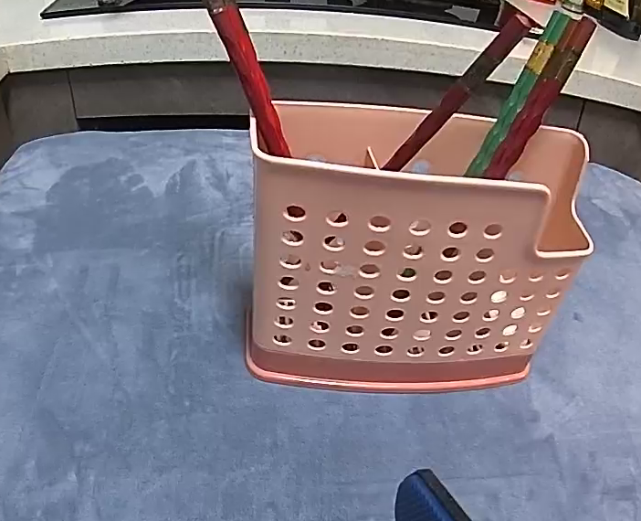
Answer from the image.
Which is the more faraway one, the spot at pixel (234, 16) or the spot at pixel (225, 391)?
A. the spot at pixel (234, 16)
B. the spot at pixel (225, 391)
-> B
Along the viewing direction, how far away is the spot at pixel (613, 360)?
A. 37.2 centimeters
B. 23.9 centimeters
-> A
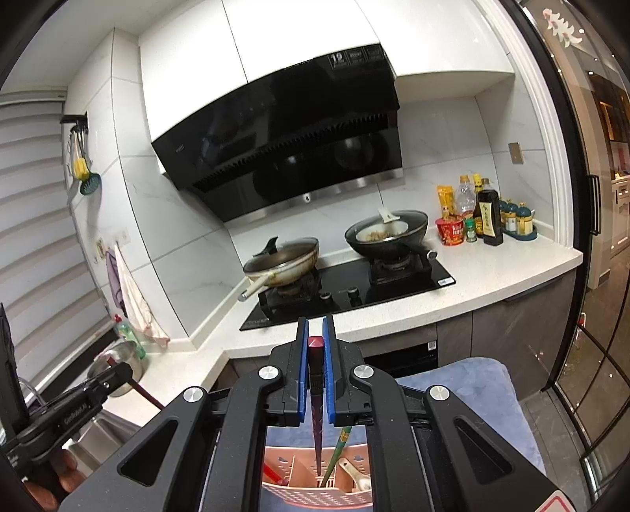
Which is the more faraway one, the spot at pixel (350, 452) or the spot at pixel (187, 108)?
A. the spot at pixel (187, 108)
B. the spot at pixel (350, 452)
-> A
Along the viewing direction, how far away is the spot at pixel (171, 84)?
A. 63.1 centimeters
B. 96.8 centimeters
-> A
